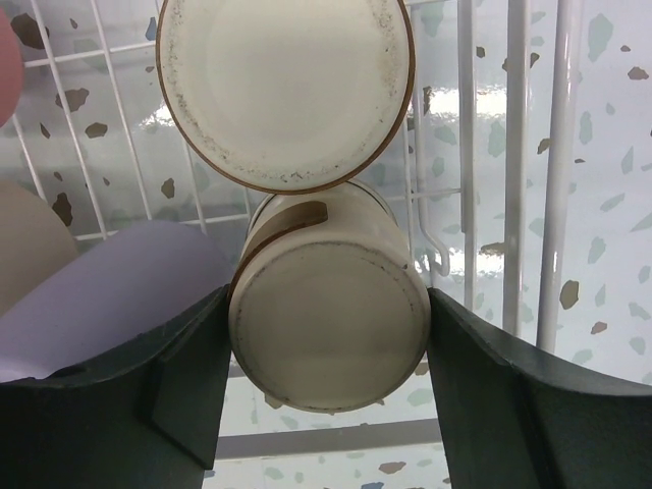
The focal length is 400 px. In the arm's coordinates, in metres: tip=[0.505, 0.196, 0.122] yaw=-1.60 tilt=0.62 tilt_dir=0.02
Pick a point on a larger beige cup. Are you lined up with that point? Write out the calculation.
Larger beige cup: at (329, 313)
Where the gripper would land, going straight down: (330, 298)
Offset right in the picture ≈ 0.001 m
Offset up in the picture ≈ 0.006 m, after correcting for the viewing angle (in raw pixels, the point is below the landing spot)
Picture right, in the arm's axes = (cos(yaw), sin(yaw)) = (cos(-1.60), sin(-1.60)) = (-0.029, -1.000)
Picture up, in the arm's axes = (-sin(yaw), cos(yaw)) = (1.000, -0.029)
Move = offset right × picture right + offset up × picture up = 0.001 × (-0.029, -1.000) + 0.006 × (1.000, -0.029) = (0.006, -0.001) m
New position = tip + move = (0.505, 0.196) + (0.006, -0.001) = (0.511, 0.195) m
Length of the move = √(0.006² + (-0.001)²) = 0.006 m
Lined up (within 0.02 m)? 0.006 < 0.02, so yes
